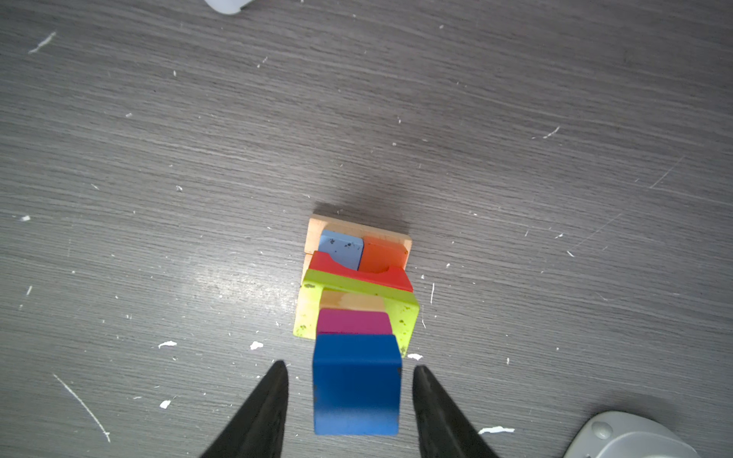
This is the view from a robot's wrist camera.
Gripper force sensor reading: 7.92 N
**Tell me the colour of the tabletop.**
The tabletop is dark grey.

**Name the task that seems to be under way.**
Stacking toy blocks

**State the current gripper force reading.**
The gripper force sensor reads 7.92 N.

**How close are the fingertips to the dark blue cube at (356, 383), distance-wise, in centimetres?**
roughly 0.9 cm

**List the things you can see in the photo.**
I can see a stack of colourful blocks, two dark gripper fingers, a scuffed tabletop, and two partly visible pale objects at the edges.

